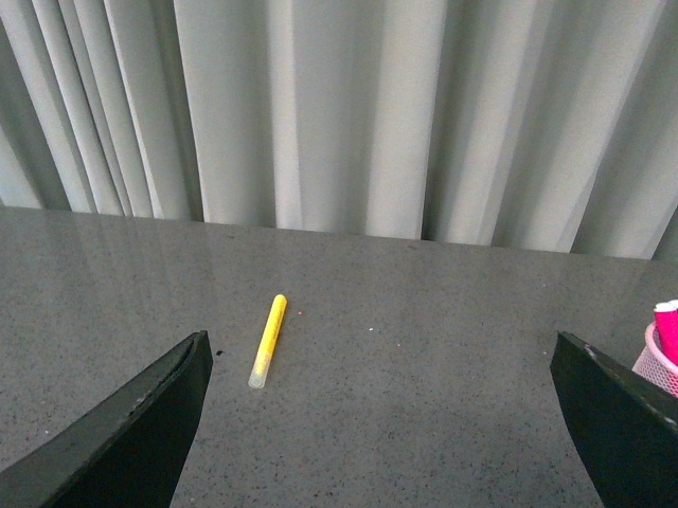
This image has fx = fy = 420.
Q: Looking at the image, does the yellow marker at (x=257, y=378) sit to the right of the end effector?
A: no
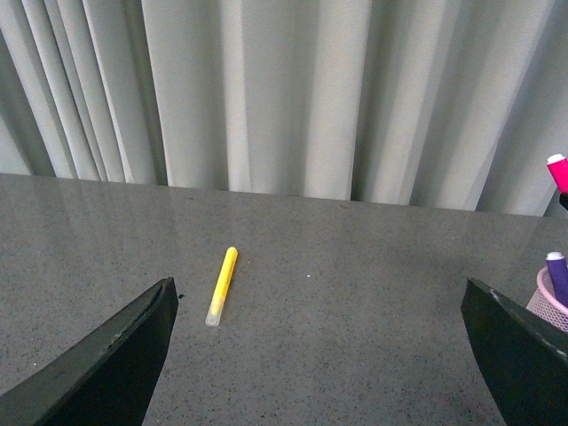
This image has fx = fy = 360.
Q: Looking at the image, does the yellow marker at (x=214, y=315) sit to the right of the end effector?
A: no
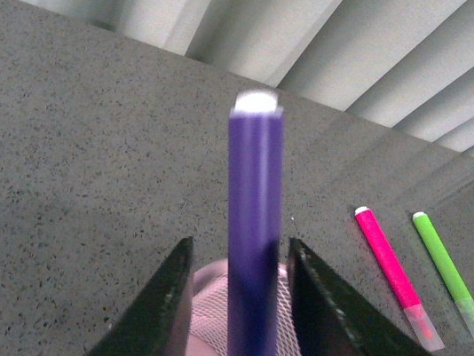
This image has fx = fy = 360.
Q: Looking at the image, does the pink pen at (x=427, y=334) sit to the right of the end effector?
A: yes
